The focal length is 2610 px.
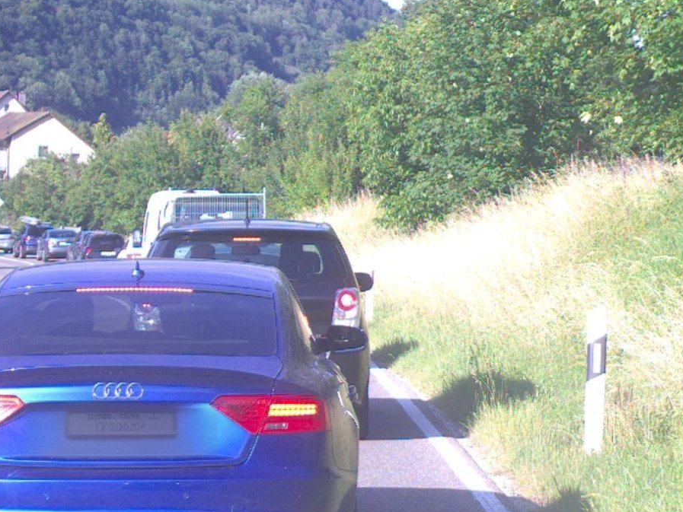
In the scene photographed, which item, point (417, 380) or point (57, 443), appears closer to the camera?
point (57, 443)

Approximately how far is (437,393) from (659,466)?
10.5 meters

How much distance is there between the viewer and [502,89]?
63188mm

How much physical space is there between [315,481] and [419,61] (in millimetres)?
62912

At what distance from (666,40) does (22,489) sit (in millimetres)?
24491

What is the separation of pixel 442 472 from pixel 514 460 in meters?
0.80

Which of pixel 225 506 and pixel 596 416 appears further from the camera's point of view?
pixel 596 416

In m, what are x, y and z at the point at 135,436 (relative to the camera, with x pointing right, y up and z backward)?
(-0.77, -0.67, -9.74)

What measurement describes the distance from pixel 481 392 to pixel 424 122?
48780 mm

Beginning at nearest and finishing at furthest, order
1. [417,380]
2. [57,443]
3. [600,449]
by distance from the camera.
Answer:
1. [57,443]
2. [600,449]
3. [417,380]

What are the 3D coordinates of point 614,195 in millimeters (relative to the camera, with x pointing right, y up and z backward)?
(5649, 1239, -53738)

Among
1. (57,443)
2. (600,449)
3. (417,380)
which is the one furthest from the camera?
(417,380)

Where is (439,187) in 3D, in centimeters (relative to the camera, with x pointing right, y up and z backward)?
(270, 186, -7150)

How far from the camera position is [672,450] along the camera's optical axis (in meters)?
15.5

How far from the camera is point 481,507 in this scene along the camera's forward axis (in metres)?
14.5

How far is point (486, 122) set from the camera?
2504 inches

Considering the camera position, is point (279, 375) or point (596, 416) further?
point (596, 416)

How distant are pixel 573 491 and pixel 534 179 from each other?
162ft

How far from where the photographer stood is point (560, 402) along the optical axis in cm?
2019

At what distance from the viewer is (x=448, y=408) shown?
22981 mm

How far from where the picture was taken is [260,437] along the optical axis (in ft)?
32.0

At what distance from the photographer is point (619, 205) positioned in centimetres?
5070

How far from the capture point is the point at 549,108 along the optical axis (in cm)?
6438
